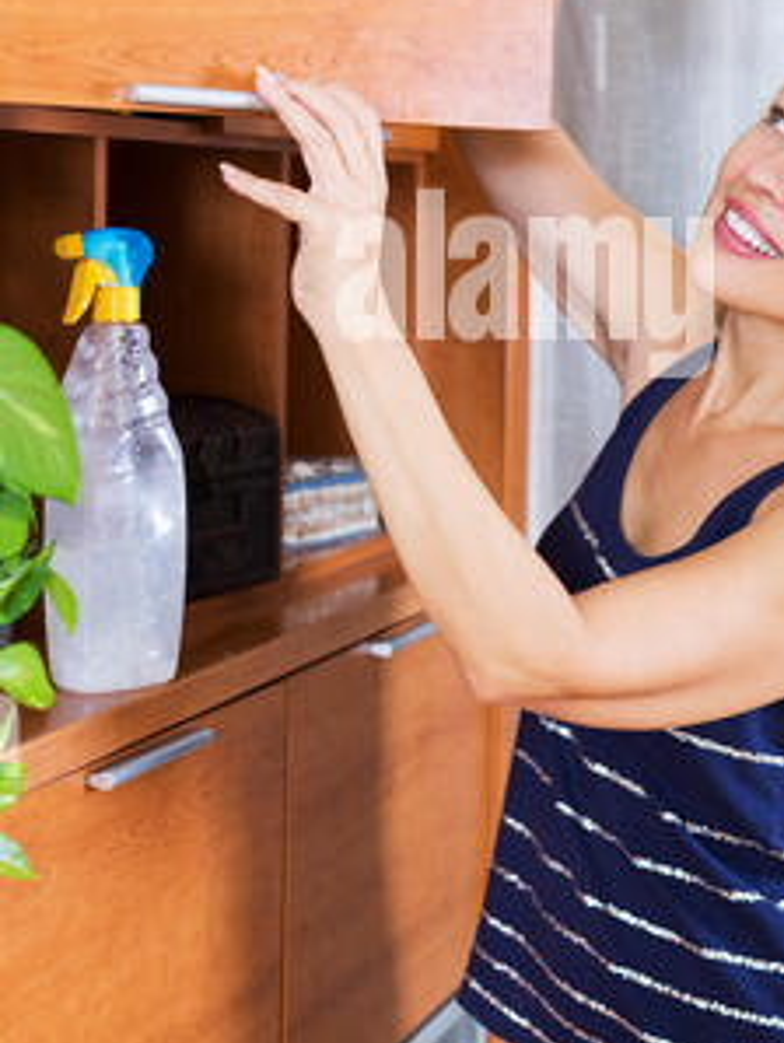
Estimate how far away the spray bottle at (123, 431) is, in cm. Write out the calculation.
Opposite edges: (114, 226), (114, 692)
Actual size: about 36.3 cm
Apparent size = 692 - 226 = 466 px
Focal length: about 1530 px
Distance = focal length * actual size / apparent size = 1530 * 36.3 / 466 = 119.2 cm
